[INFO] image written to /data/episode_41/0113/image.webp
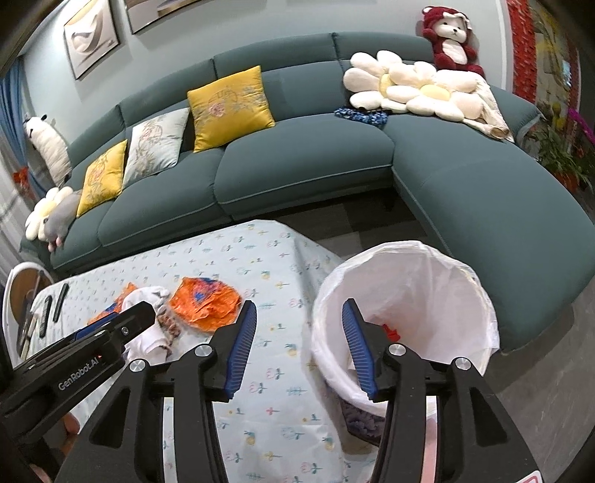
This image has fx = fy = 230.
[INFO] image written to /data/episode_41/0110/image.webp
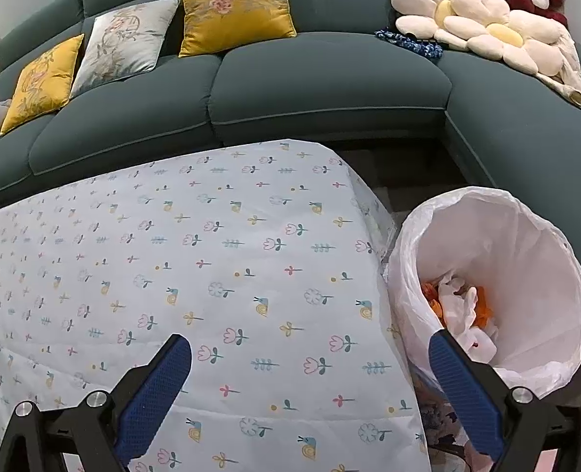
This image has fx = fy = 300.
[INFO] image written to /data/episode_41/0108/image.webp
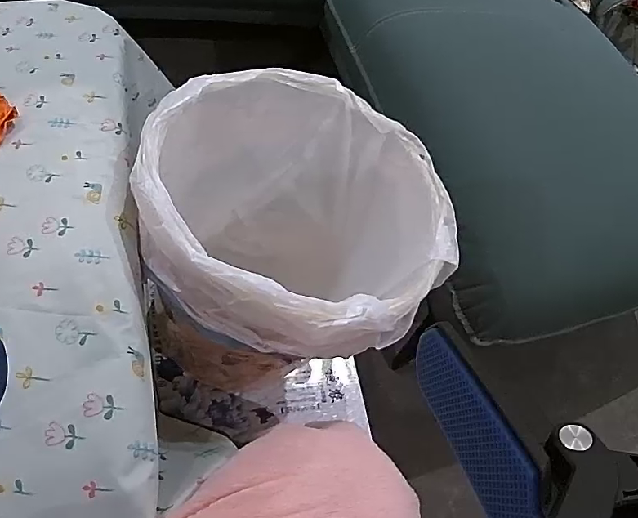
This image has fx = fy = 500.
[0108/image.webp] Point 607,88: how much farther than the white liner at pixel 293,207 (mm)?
252
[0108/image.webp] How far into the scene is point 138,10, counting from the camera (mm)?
843
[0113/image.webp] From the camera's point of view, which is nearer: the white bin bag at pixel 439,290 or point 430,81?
white bin bag at pixel 439,290
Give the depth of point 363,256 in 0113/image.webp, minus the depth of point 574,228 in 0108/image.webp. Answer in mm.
-279
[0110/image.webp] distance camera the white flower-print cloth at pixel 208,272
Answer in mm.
312
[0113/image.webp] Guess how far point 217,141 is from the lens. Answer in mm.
1000
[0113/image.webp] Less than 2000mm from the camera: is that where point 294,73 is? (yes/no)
yes
